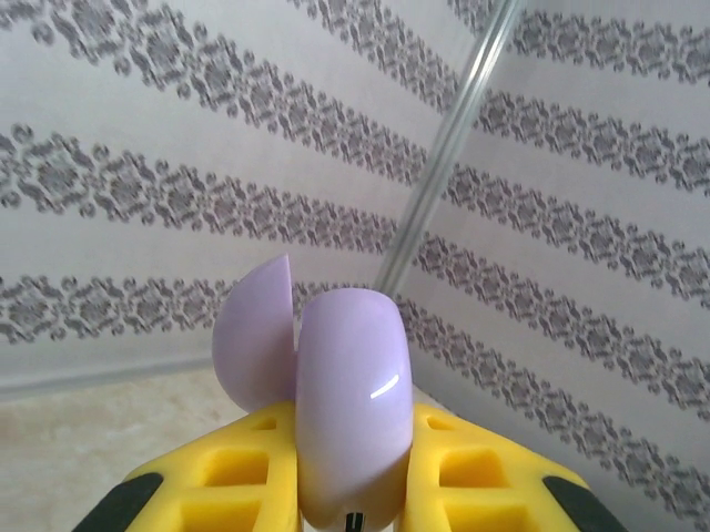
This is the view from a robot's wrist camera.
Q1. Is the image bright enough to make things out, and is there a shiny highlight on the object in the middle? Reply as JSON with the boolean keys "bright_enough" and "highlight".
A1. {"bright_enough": true, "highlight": true}

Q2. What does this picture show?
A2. It shows a smooth lilac object between yellow gripper fingers, in front of pale walls with bands of grey floral pattern.

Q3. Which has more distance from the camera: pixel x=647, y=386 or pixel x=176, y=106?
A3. Pixel x=647, y=386 is further.

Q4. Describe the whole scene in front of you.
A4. Your yellow gripper fingers are at the bottom of the view, with a glossy lilac object between them and another lilac piece beside it. Behind them is a beige surface and pale walls with rows of dark grey floral pattern. A light, shiny strip runs up the corner where the walls meet.

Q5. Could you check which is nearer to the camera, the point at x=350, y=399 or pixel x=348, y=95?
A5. Pretty sure it's the point at x=350, y=399.

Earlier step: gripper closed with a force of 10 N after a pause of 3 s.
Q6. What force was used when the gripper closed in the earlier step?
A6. A force of 10 N.

